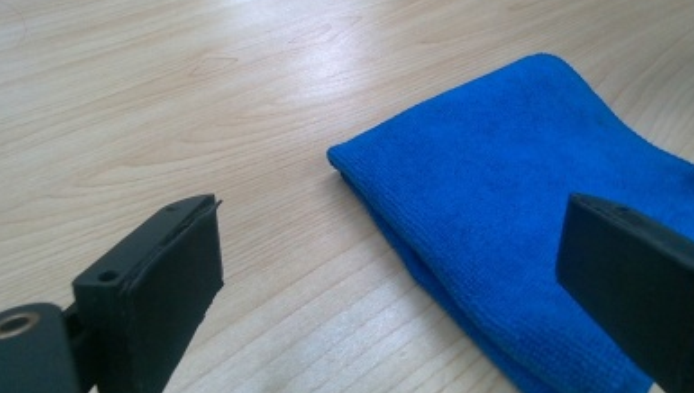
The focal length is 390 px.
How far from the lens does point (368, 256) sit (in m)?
0.171

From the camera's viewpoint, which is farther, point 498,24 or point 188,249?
point 498,24

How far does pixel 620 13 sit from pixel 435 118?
0.233m

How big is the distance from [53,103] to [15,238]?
9.0 cm

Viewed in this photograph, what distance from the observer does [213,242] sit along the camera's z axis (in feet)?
0.284

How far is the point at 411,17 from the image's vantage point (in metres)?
0.289

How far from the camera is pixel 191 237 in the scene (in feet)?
0.255

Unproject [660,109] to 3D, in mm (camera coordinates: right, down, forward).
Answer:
(194, -54, 239)

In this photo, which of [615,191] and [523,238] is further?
[615,191]

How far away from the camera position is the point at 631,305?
0.076m

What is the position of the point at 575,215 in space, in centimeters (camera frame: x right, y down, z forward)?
(5.3, 0.4, 9.1)

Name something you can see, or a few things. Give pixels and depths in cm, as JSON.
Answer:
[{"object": "cloth", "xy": [521, 208], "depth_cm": 16.9}]

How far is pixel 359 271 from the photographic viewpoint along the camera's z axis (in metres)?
0.167

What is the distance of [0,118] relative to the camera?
0.211 metres

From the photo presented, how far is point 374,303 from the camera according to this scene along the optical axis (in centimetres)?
15.9

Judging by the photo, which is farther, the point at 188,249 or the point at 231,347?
the point at 231,347

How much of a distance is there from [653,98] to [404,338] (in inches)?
8.96

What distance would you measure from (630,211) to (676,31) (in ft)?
1.023
